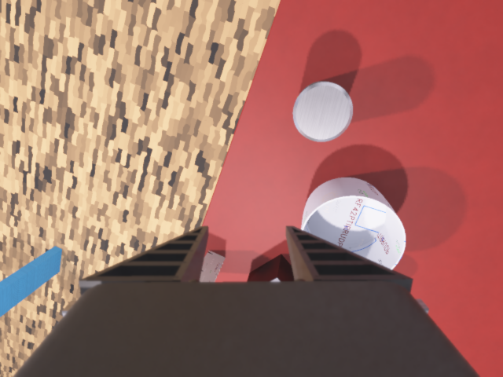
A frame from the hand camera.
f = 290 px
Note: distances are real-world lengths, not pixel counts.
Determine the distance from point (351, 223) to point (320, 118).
Approx. 0.24 meters.
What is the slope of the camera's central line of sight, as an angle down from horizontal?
Approx. 67 degrees.
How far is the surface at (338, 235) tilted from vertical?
Approx. 90 degrees.
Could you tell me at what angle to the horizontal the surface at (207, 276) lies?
Approx. 90 degrees.
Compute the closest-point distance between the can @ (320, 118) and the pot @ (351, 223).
Approx. 0.09 meters.
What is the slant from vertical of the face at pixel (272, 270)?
Approx. 0 degrees.
